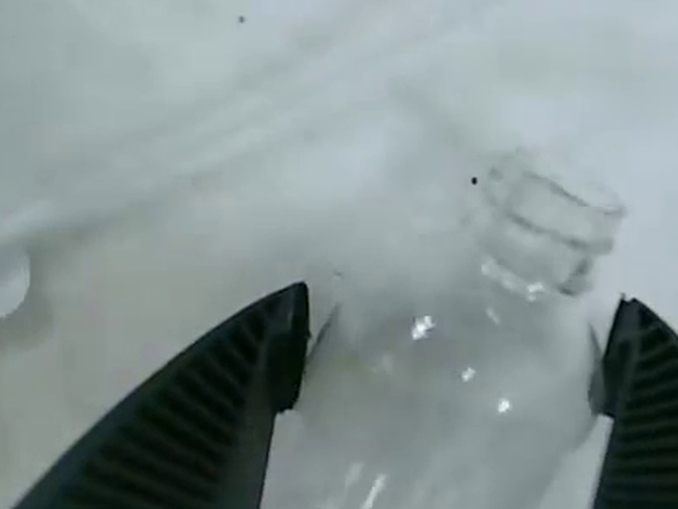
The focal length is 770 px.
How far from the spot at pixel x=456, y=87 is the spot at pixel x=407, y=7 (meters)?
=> about 0.017 meters
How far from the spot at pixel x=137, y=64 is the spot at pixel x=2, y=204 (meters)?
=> about 0.041 meters
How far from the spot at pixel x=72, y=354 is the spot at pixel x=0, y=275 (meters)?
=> about 0.021 meters
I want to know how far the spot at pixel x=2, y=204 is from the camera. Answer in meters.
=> about 0.152 meters
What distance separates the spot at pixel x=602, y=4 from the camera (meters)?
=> about 0.128 meters
